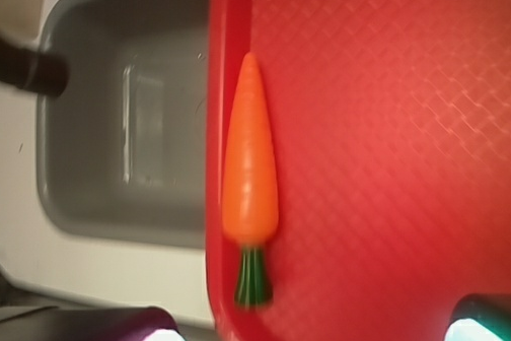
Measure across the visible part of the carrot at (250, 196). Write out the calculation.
Physical span ≈ 14.1 cm
Edges: (250, 53), (250, 305)
Span in pixels = 305 - 53 = 252 px
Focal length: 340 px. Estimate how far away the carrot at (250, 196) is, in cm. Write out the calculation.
Depth = focal length · physical span / span in pixels = 340 · 14.1 / 252 = 19.0 cm
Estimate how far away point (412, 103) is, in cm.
17.1
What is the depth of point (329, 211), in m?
0.186
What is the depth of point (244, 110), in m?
0.181
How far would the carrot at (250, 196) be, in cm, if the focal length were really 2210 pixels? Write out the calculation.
Depth = focal length · physical span / span in pixels = 2210 · 14.1 / 252 = 123.7 cm
